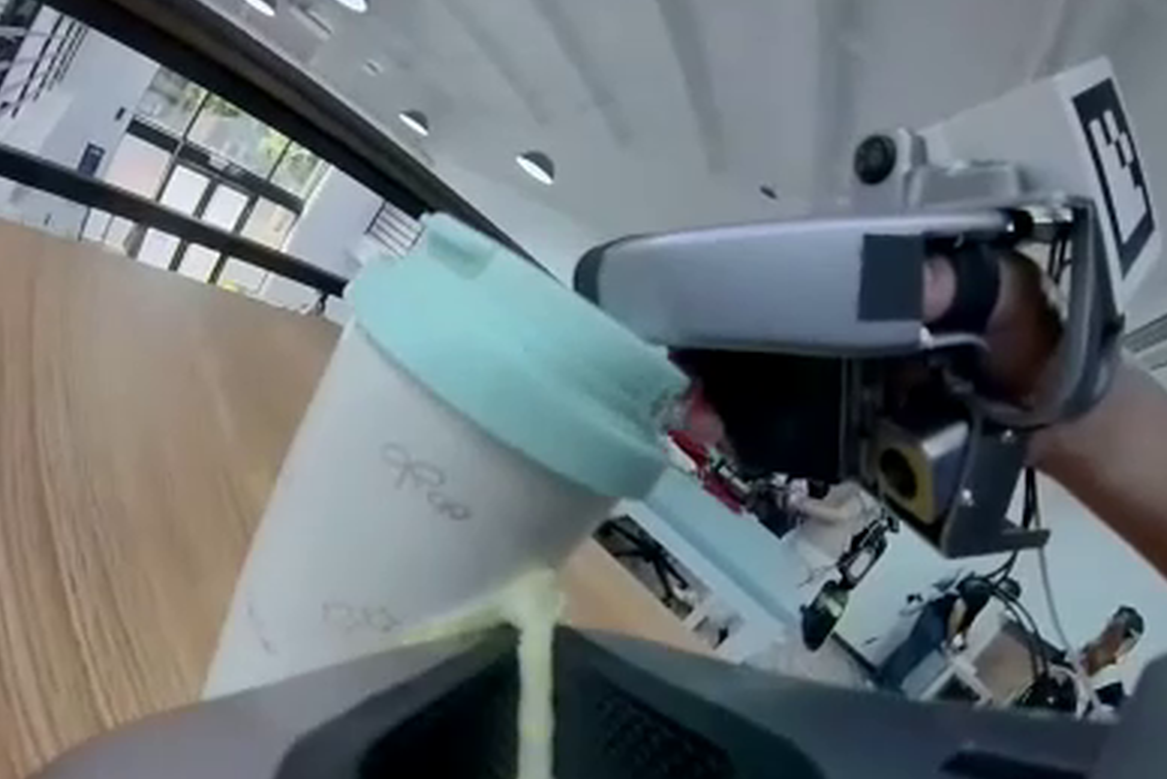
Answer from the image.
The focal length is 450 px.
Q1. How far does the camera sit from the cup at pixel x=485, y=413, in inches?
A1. The cup at pixel x=485, y=413 appears at a camera distance of 3.0 inches.

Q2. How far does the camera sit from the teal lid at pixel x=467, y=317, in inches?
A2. The teal lid at pixel x=467, y=317 appears at a camera distance of 3.1 inches.

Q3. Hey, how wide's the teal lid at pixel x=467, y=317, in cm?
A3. In reality, the teal lid at pixel x=467, y=317 is 2.9 centimetres wide.

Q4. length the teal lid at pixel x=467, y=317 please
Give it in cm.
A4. The actual length of the teal lid at pixel x=467, y=317 is close to 6.7 centimetres.

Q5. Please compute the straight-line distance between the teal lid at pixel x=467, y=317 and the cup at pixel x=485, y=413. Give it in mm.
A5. The segment joining the teal lid at pixel x=467, y=317 and the cup at pixel x=485, y=413 has a length of 17 millimetres.

